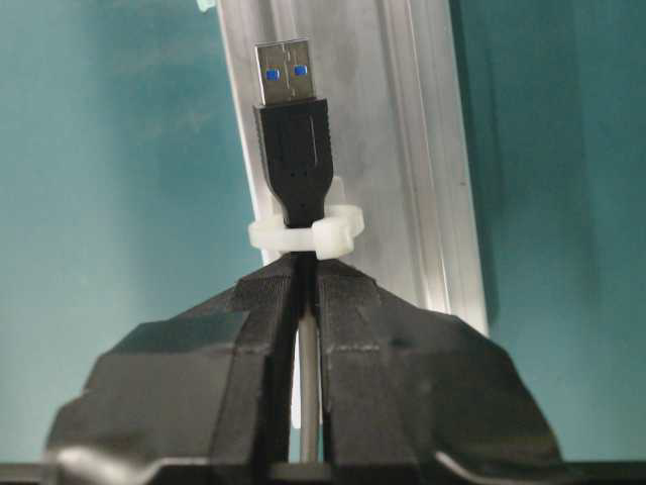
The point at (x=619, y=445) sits 22.3 centimeters from the camera.
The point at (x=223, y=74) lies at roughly 19.7 centimeters from the camera.
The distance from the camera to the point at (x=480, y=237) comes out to 20.9 centimeters.
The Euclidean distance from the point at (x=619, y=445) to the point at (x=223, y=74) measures 17.9 centimeters.
